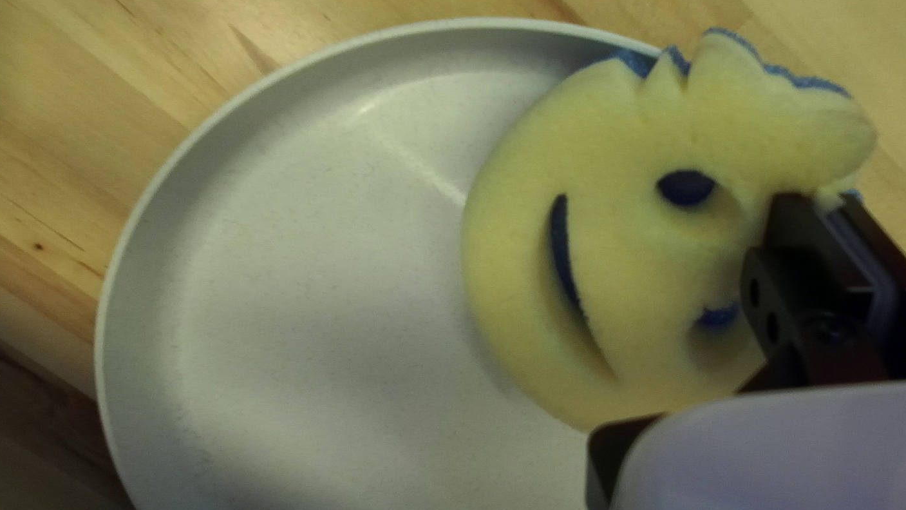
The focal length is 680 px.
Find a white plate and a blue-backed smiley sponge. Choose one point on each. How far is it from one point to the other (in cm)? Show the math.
White plate: at (307, 314), depth ≈ 23.0 cm
Blue-backed smiley sponge: at (642, 237), depth ≈ 16.0 cm
Gap across the image ≈ 10.5 cm
Depth gap = 23.0 − 16.0 = 7.0 cm
Distance = √(gap across the image² + depth gap²) = √(10.5² + 7.0²) = 12.6 cm
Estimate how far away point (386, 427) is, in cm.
24.5
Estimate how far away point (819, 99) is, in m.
0.14
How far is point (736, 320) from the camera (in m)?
0.17
